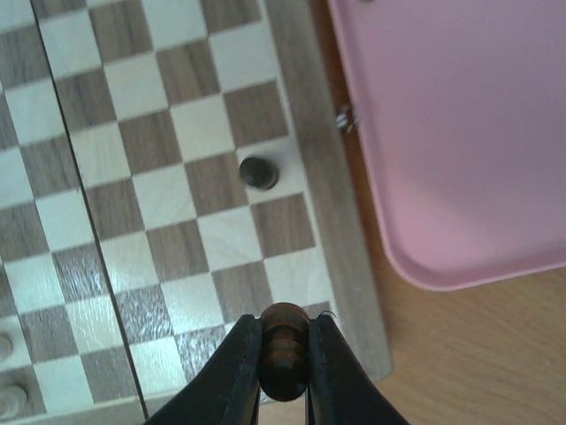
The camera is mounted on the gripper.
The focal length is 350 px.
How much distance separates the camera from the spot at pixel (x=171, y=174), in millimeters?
About 189 mm.
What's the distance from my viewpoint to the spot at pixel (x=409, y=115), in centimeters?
About 20.1 cm.
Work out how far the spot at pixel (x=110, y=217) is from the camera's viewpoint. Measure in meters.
Approximately 0.192 m.
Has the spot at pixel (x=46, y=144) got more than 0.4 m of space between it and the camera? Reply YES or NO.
NO
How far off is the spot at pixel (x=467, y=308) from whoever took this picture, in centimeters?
Roughly 21.2 cm.
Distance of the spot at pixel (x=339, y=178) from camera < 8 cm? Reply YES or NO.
NO
